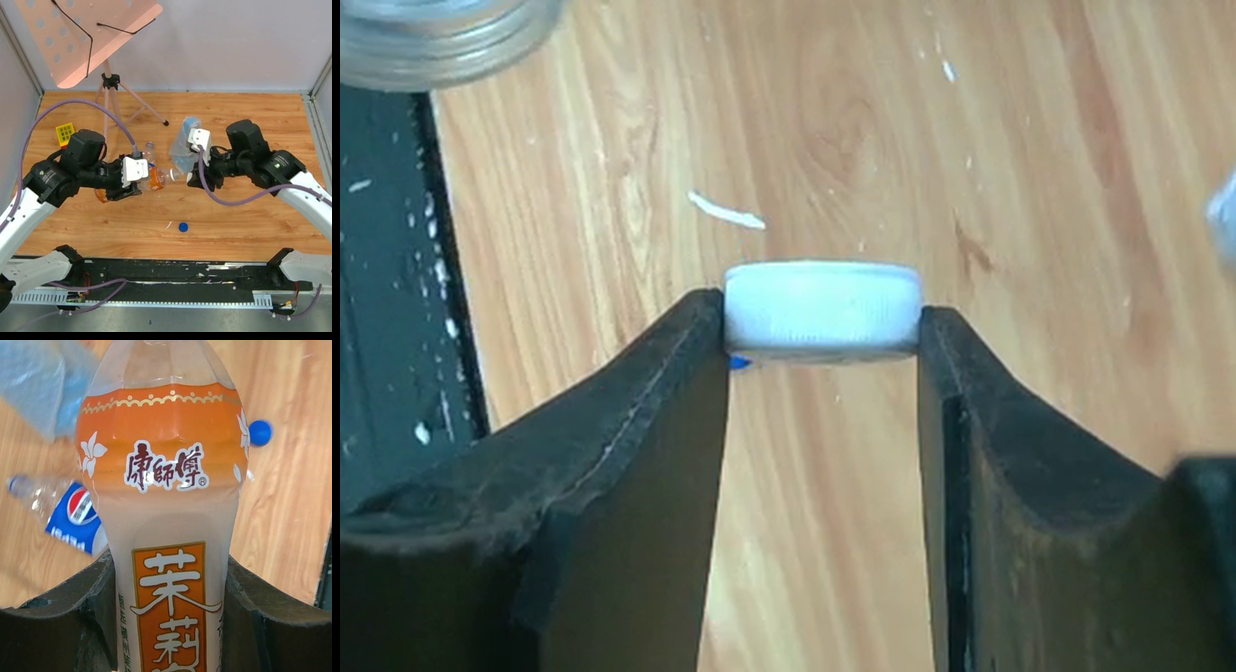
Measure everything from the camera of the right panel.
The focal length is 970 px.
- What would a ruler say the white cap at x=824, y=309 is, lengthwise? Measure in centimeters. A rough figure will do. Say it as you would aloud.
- three centimetres
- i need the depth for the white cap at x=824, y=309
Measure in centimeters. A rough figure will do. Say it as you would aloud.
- fourteen centimetres
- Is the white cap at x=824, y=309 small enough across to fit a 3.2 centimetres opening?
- yes
